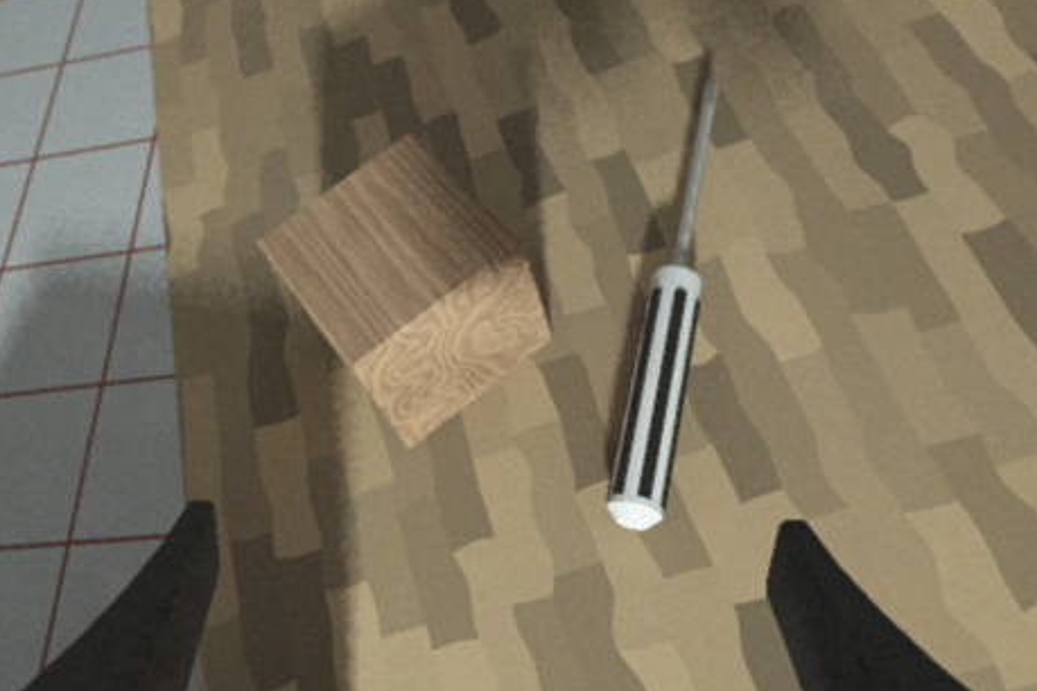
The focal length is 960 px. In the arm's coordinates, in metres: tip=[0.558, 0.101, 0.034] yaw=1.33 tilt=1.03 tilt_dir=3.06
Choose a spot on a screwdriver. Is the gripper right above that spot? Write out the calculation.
Screwdriver: pixel (660, 366)
Going straight down, the gripper lands at: (574, 666)
Gap right in the picture ≈ 0.028 m
Gap up in the picture ≈ 0.071 m
Picture right, in the arm's axes = (cos(yaw), sin(yaw)) = (cos(1.33), sin(1.33)) = (0.238, 0.971)
Picture up, in the arm's axes = (-sin(yaw), cos(yaw)) = (-0.971, 0.238)
Move = gap right · picture right + gap up · picture up = 0.028 · (0.238, 0.971) + 0.071 · (-0.971, 0.238) = (-0.062, 0.044) m
New position = tip + move = (0.558, 0.101) + (-0.062, 0.044) = (0.496, 0.145) m
Distance to move = √((-0.062)² + 0.044²) = 0.076 m
Lined up (within 0.02 m)? 0.076 ≥ 0.02, so no
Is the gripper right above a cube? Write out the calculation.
Cube: pixel (412, 285)
Going straight down, the gripper lands at: (574, 666)
Gap right in the picture ≈ -0.029 m
Gap up in the picture ≈ 0.080 m
Picture right, in the arm's axes = (cos(yaw), sin(yaw)) = (cos(1.33), sin(1.33)) = (0.238, 0.971)
Picture up, in the arm's axes = (-sin(yaw), cos(yaw)) = (-0.971, 0.238)
Move = gap right · picture right + gap up · picture up = -0.029 · (0.238, 0.971) + 0.080 · (-0.971, 0.238) = (-0.085, -0.009) m
New position = tip + move = (0.558, 0.101) + (-0.085, -0.009) = (0.473, 0.092) m
Distance to move = √((-0.085)² + (-0.009)²) = 0.085 m
Lined up (within 0.02 m)? 0.085 ≥ 0.02, so no
